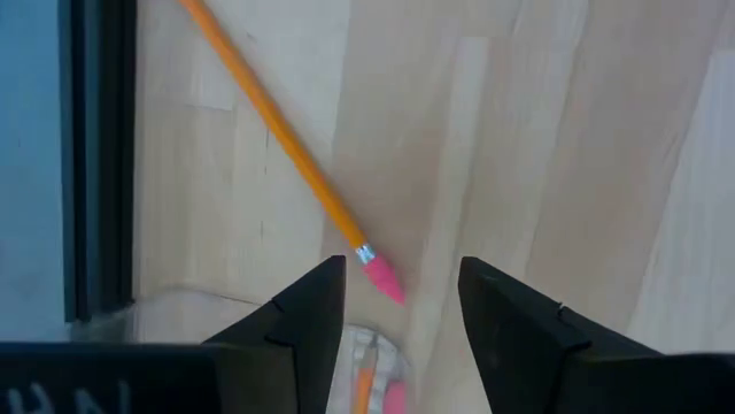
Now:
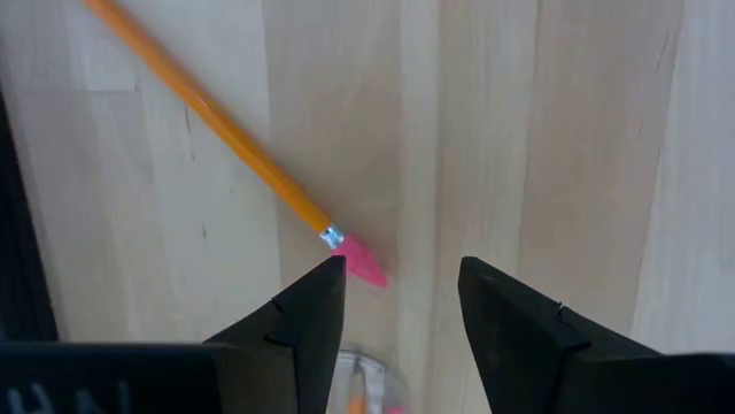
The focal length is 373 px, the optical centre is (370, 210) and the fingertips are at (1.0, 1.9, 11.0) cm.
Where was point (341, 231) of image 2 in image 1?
[374, 250]
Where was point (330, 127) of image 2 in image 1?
[379, 161]
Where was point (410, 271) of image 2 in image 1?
[426, 292]
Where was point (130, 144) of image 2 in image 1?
[219, 152]
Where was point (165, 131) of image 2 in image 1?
[248, 146]
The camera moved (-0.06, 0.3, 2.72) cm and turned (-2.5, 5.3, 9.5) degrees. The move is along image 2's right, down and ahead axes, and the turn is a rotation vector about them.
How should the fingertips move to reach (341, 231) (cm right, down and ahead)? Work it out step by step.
In image 1: (374, 250)
Lens distortion: small
With the camera's turn undone = (374, 250) rotated by (2.5, -5.3, -9.5) degrees = (345, 235)
Parallax in x = 345 − 341 = 4 px, too small to triangulate
Depth by eye ≈ 14.3 cm
Right of the camera = (x − centre x) × depth / focal length = (341 − 370) × 14.3 / 373 = -1.1 cm
Down from the camera = (y − centre y) × depth / focal length = (231 − 210) × 14.3 / 373 = 0.8 cm
Offset = (right, down, depth) − fingertips = (-1.1, 0.8, 14.3) − (1.0, 1.9, 11.0) = (-2.1, -1.1, 3.3) cm
Between the fingers? no
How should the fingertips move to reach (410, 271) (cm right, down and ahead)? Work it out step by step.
In image 1: (426, 292)
Lens distortion: small
With the camera's turn undone = (426, 292) rotated by (2.5, -5.3, -9.5) degrees = (402, 267)
Parallax in x = 402 − 410 = -8 px, too small to triangulate
Depth by eye ≈ 14.7 cm
Right of the camera = (x − centre x) × depth / focal length = (410 − 370) × 14.7 / 373 = 1.6 cm
Down from the camera = (y − centre y) × depth / focal length = (271 − 210) × 14.7 / 373 = 2.4 cm
Offset = (right, down, depth) − fingertips = (1.6, 2.4, 14.7) − (1.0, 1.9, 11.0) = (0.6, 0.5, 3.7) cm
Between the fingers? no
